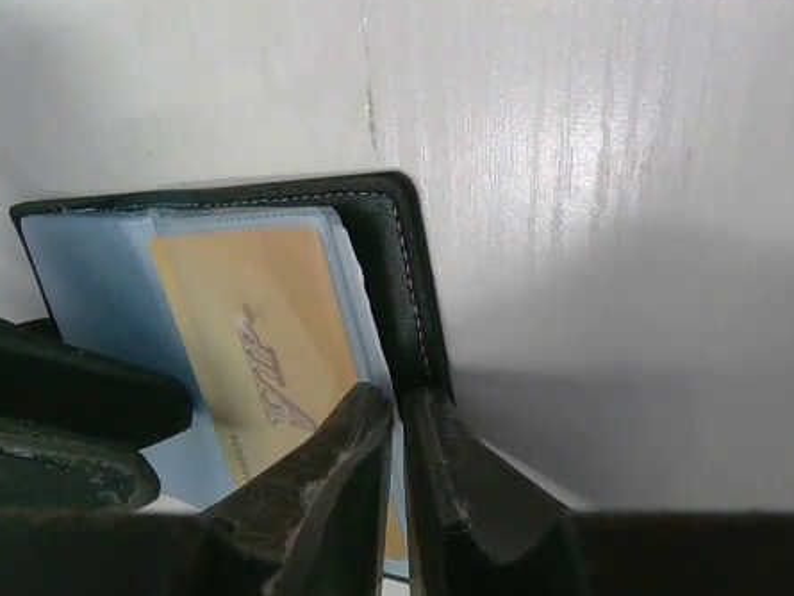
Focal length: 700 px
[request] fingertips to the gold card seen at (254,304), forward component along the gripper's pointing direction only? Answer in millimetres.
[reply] 23 millimetres
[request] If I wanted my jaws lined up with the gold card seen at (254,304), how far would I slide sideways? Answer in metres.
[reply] left by 0.033 metres
